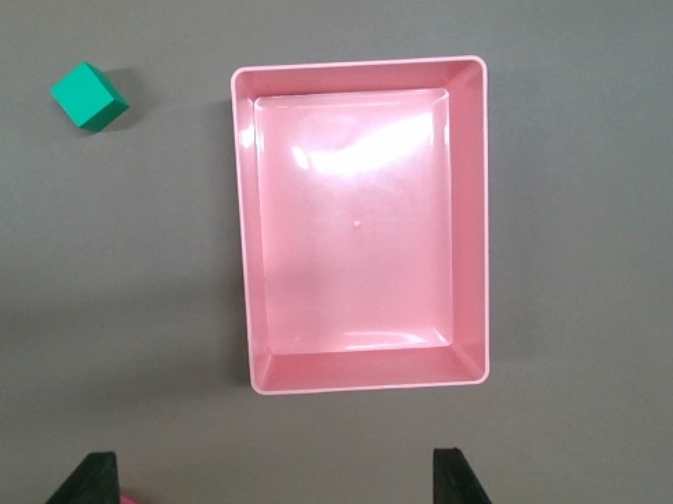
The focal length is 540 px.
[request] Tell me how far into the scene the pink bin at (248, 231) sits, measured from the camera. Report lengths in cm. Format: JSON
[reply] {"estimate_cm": 53.9}
